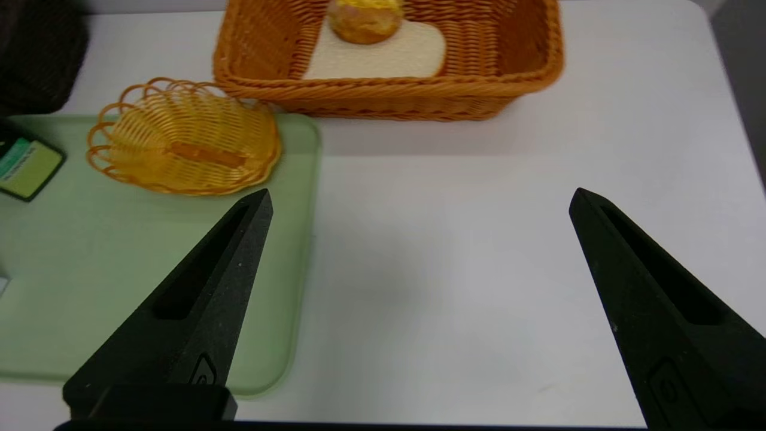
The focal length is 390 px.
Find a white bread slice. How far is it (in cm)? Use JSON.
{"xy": [408, 55], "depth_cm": 37.5}
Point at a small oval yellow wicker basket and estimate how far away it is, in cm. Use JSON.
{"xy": [190, 142], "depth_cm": 39.1}
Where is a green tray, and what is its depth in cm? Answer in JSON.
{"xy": [97, 240], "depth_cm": 37.5}
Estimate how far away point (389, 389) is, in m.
0.306
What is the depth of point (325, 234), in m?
0.360
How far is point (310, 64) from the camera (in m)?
0.378
